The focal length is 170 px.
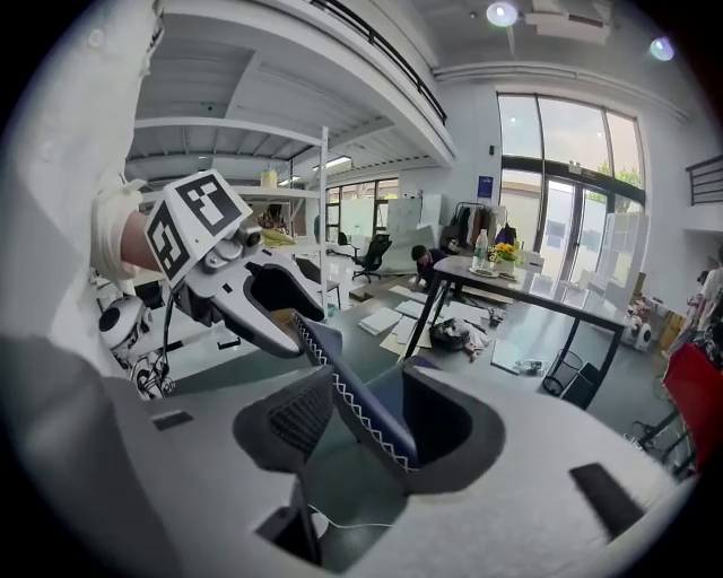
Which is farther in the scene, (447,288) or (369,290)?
(369,290)

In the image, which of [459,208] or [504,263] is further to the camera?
[459,208]

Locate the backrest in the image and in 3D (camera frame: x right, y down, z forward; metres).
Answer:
[339, 384], at (-0.020, 0.082, 0.127)

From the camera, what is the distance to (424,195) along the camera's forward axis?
3481mm

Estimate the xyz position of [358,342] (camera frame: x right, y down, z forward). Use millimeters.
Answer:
(-44, 494, 1392)

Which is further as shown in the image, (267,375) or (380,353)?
(380,353)

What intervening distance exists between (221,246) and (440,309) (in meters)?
1.680

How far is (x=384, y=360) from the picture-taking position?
1.212 meters

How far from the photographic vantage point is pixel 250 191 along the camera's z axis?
35.18 inches

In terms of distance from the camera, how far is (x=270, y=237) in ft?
4.230

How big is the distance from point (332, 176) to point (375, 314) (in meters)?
5.823

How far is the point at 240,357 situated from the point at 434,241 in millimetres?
3744

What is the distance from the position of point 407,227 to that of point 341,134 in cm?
246.0

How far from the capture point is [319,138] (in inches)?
107.04

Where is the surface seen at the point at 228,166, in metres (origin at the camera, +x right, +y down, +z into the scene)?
(-3.599, -3.147, 3.261)

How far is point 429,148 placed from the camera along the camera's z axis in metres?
2.495

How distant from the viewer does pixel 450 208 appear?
11.539 feet

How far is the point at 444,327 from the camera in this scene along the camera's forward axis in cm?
143.7
